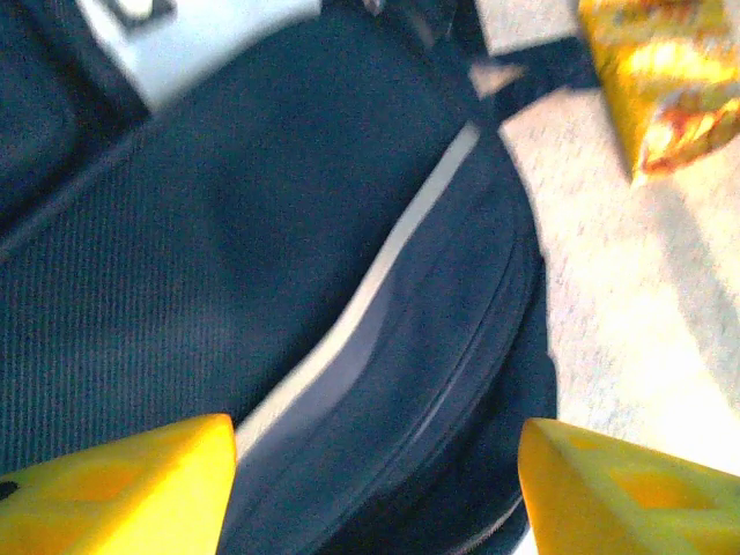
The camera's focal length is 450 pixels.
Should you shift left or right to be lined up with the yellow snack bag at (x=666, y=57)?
right

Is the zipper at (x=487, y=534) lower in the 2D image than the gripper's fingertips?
yes

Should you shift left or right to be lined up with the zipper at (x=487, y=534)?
right

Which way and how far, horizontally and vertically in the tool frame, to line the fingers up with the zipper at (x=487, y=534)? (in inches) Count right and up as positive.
1.9, -4.6

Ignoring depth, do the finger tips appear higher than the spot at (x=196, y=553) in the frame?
yes

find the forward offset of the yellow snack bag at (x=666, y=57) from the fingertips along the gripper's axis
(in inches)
12.2

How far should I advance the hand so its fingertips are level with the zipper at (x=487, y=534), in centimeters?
5.7

